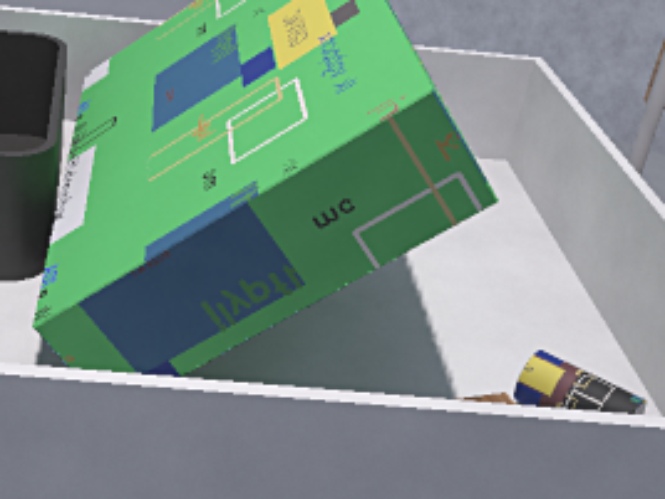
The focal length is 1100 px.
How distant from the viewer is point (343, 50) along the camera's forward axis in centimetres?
48.2

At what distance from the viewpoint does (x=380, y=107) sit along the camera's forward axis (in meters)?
0.418

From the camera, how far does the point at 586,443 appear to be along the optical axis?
1.305 ft

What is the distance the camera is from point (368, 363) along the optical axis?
1.747 ft

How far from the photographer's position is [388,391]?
0.515 meters

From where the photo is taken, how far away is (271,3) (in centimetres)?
58.9

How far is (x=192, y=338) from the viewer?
1.466 feet

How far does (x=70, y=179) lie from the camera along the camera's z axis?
55.0 cm

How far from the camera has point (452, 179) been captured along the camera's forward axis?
42.6cm
